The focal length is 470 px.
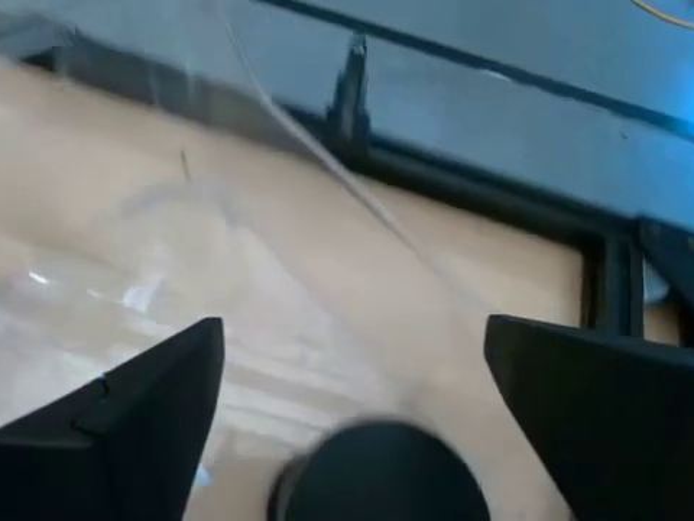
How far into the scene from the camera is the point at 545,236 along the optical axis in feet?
0.896

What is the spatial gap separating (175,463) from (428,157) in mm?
220

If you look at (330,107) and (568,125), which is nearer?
(330,107)

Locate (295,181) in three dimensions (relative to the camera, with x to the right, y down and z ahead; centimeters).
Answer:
(-2.9, -4.4, 26.0)

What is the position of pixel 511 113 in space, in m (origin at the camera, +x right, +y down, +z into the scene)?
(0.500, -0.450, 1.473)

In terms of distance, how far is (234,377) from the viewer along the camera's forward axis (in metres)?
0.208

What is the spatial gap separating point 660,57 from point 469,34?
0.741 m

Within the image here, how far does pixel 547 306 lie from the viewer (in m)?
0.256

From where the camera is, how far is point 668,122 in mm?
1642

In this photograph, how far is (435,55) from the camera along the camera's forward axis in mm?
1542

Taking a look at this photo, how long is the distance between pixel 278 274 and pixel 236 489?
98 millimetres

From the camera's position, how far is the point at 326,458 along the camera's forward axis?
0.110 m

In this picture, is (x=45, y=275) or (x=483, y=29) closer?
(x=45, y=275)

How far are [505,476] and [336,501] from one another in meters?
0.133

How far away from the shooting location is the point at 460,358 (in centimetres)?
23.4

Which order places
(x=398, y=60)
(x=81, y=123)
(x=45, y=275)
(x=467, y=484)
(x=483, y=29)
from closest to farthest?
(x=467, y=484) → (x=45, y=275) → (x=81, y=123) → (x=398, y=60) → (x=483, y=29)

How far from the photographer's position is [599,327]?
23.9 centimetres

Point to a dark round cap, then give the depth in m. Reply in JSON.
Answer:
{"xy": [383, 471], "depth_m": 0.111}
